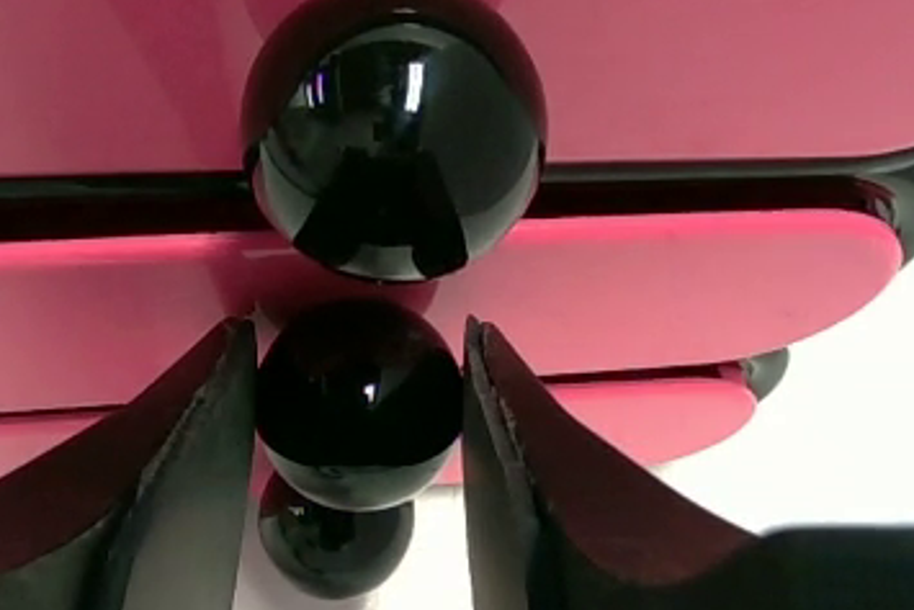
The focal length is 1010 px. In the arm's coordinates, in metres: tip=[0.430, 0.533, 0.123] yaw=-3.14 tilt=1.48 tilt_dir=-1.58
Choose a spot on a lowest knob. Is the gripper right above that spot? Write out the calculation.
Lowest knob: pixel (333, 541)
Going straight down, the gripper lands at: (359, 346)
Offset right in the picture ≈ 0.001 m
Offset up in the picture ≈ -0.015 m
Picture right, in the arm's axes = (cos(yaw), sin(yaw)) = (cos(-3.14), sin(-3.14)) = (-1.000, -0.002)
Picture up, in the arm's axes = (-sin(yaw), cos(yaw)) = (0.002, -1.000)
Move = offset right × picture right + offset up × picture up = 0.001 × (-1.000, -0.002) + (-0.015) × (0.002, -1.000) = (-0.001, 0.015) m
New position = tip + move = (0.430, 0.533) + (-0.001, 0.015) = (0.429, 0.548) m
Length of the move = √((-0.001)² + 0.015²) = 0.015 m
Lined up (within 0.02 m)? 0.015 < 0.02, so yes
